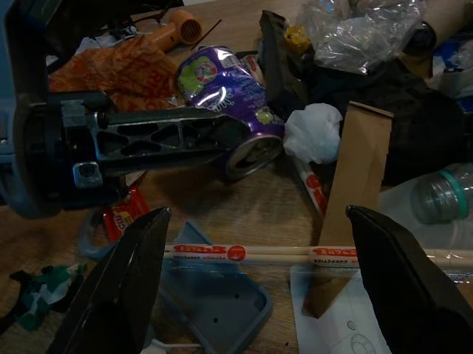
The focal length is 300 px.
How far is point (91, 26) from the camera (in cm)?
15.9
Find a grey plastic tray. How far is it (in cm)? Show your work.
Pixel: (215, 299)
Opposite edges: (172, 259), (252, 338)
Size in the image = sqrt((252 - 172)^2 + (338 - 259)^2) = 112 px
Physical size ≈ 6.3 cm
Distance = focal length * physical size / size in the image = 300 * 6.3 / 112 = 16.9 cm
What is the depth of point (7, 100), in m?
0.125
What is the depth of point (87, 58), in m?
0.306
